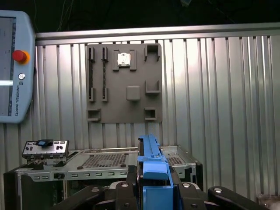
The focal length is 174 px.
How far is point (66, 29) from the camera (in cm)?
132.7
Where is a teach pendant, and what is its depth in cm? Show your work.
Location: (13, 74)
Edges: (17, 11), (17, 123)
Size in the image = 123 - 11 = 112 px
True size ~ 29.4 cm
Distance = focal length * true size / size in the image = 174 * 29.4 / 112 = 45.7 cm
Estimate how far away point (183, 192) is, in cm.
10.4
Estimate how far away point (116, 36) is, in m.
0.49
